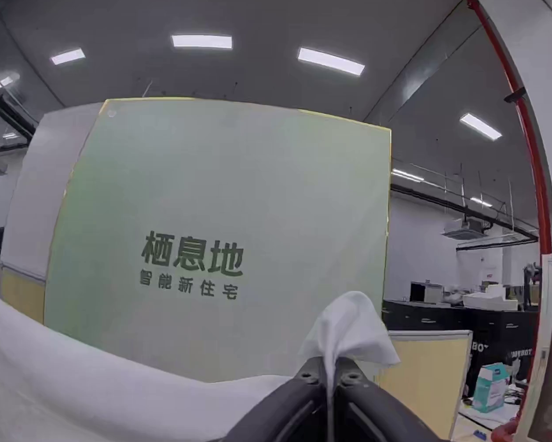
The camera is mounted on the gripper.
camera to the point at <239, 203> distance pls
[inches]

28.7 in

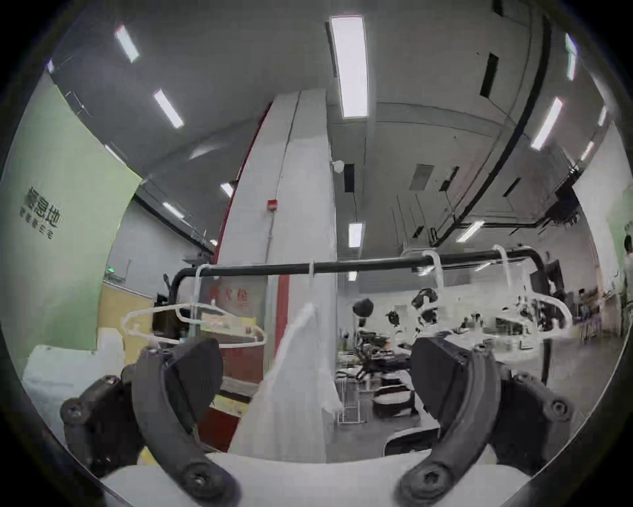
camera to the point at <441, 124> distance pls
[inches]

100.5 in

